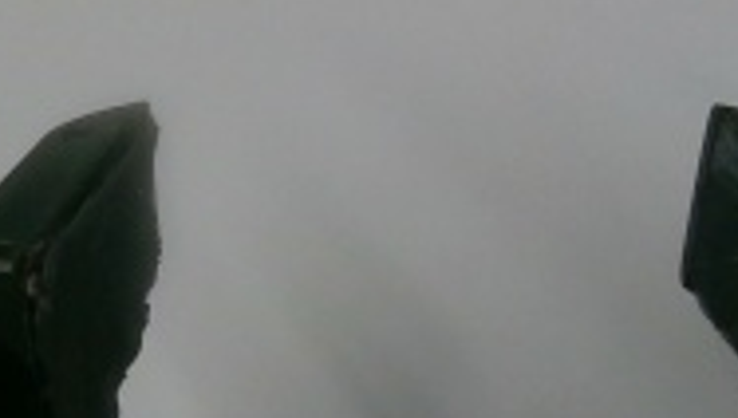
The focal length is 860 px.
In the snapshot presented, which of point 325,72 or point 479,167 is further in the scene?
point 325,72

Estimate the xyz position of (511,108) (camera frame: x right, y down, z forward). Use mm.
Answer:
(35, -25, 212)

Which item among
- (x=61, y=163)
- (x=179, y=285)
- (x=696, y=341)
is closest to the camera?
(x=61, y=163)

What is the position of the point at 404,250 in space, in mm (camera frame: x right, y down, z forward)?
(8, 9, 196)

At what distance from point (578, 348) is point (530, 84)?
6.9 cm

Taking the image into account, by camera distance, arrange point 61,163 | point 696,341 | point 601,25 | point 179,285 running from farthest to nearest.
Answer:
point 601,25, point 179,285, point 696,341, point 61,163

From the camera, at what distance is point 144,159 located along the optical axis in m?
0.091

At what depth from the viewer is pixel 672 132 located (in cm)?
20.3

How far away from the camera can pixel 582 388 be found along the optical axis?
0.577 feet

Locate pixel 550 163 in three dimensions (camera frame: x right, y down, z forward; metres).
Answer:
(0.042, -0.011, 0.203)

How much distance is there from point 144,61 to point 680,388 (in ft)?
0.518

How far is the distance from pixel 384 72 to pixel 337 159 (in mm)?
29

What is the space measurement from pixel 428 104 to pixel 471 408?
0.252ft

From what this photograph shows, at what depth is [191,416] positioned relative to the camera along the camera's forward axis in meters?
0.182

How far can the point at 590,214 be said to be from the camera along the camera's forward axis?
0.195m

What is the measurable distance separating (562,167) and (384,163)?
0.042 meters

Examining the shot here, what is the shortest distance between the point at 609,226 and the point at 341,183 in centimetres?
6.2

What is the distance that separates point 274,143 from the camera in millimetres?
215

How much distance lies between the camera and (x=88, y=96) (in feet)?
0.757

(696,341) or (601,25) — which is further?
(601,25)

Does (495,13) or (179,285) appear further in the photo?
(495,13)

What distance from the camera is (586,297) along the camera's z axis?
0.185 m

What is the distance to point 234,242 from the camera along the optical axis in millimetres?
202
